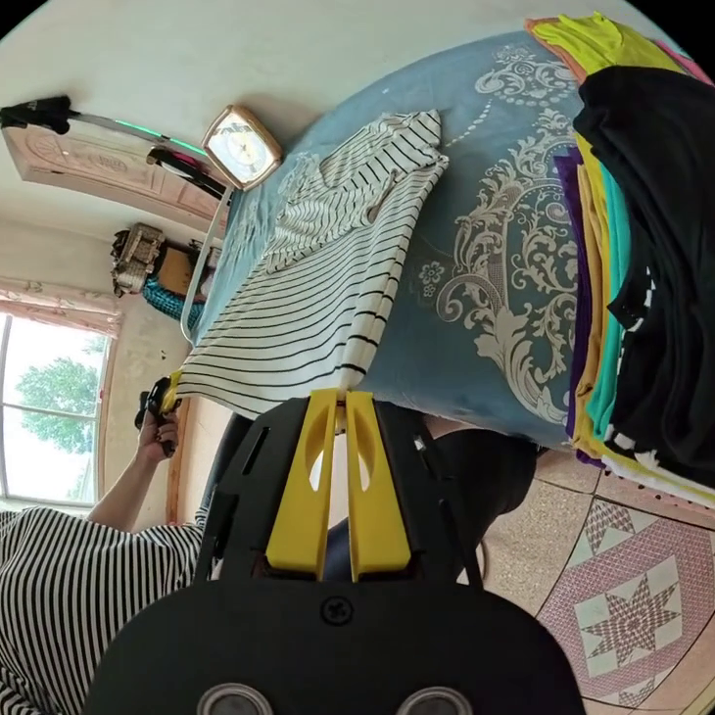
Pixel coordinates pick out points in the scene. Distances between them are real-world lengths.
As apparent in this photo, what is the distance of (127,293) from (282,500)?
3.583 meters

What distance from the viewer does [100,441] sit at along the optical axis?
7.565 ft

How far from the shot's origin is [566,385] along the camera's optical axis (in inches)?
9.22

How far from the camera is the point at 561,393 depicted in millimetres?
237

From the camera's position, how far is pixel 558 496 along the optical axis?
0.583m

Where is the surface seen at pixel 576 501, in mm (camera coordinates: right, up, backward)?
(610, -359, -545)

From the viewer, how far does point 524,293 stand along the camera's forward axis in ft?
0.954

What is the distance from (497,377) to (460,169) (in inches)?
14.04

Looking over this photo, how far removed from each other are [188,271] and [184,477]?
2.524 m

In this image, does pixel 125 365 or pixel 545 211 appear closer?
pixel 545 211

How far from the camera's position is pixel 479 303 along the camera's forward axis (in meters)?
0.328

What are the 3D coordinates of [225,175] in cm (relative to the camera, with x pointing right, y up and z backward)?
(-64.1, 95.7, -116.7)

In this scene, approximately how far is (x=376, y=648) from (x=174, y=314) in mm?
3446

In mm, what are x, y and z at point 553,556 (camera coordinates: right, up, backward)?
(573, -524, -525)

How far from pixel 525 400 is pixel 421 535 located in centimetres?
26.5

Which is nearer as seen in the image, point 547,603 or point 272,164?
point 547,603

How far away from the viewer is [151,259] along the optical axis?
1997 mm

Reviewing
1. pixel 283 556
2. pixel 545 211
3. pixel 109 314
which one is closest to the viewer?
pixel 283 556

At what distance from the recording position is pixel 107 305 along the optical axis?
227.7 cm

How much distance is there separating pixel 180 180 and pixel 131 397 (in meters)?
2.532

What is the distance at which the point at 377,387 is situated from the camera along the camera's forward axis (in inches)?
16.91

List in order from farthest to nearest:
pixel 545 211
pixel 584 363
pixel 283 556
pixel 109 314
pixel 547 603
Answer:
pixel 109 314
pixel 547 603
pixel 545 211
pixel 584 363
pixel 283 556

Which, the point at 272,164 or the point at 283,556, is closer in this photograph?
the point at 283,556
